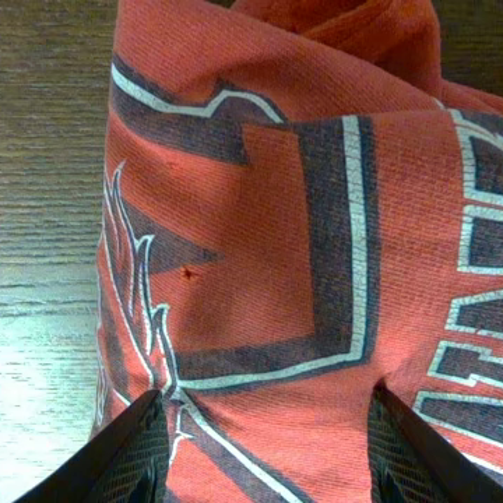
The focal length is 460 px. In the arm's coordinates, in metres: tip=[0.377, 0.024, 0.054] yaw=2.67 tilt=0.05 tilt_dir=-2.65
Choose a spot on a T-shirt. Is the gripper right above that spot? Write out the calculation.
T-shirt: at (376, 225)
Where the gripper would land: (265, 402)
Gap right in the image ≈ 0.020 m
Gap up in the image ≈ 0.040 m
Image right, in the arm's axes = (cos(yaw), sin(yaw)) = (cos(2.67), sin(2.67)) = (-0.891, 0.454)
Image up, in the arm's axes = (-sin(yaw), cos(yaw)) = (-0.454, -0.891)
Move = gap right × image right + gap up × image up = 0.020 × (-0.891, 0.454) + 0.040 × (-0.454, -0.891) = (-0.036, -0.027) m
Goal = tip + move = (0.377, 0.024) + (-0.036, -0.027) = (0.341, -0.003) m
Length of the move = √((-0.036)² + (-0.027)²) = 0.045 m
Lined up (within 0.02 m)? 0.045 ≥ 0.02, so no
